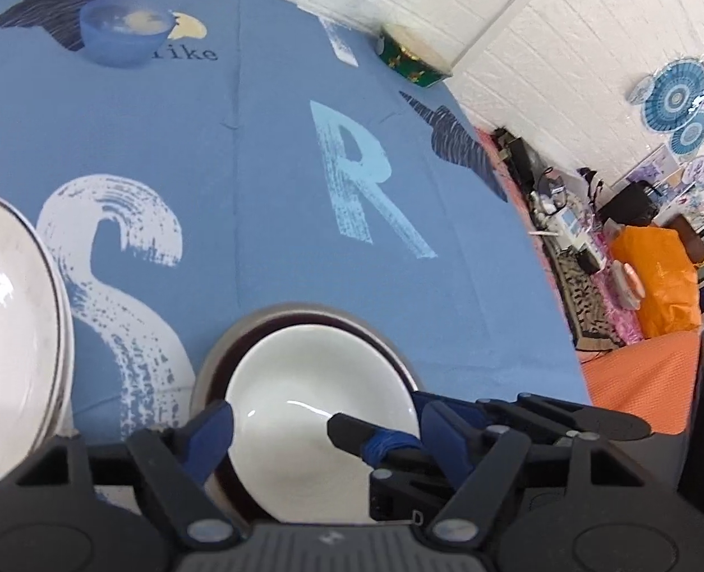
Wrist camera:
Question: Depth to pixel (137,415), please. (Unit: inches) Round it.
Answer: 8

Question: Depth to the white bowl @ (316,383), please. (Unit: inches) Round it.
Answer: 9

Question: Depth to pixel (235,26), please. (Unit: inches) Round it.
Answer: 19

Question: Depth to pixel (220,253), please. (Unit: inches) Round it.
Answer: 11

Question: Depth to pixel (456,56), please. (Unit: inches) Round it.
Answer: 32

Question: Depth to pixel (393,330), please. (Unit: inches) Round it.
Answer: 13

